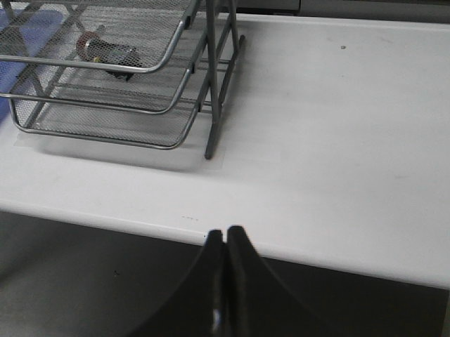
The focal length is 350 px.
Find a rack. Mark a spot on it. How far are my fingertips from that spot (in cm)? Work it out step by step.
Where the fingertips would meet: pixel (231, 255), depth ≈ 11.7 cm
Rack: pixel (145, 71), depth ≈ 34.1 cm
Forward = object depth - fingertip depth = 34.1 - 11.7 = 22.4 cm
Right of the fingertips ≈ -7.8 cm
Down from the fingertips ≈ -11.9 cm
Straight-line distance = √(forward² + right² + down²) = √(22.4² + (-7.8)² + (-11.9)²) = 26.5 cm
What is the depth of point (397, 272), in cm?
36.8
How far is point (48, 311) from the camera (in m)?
1.134
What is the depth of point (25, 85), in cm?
48.2
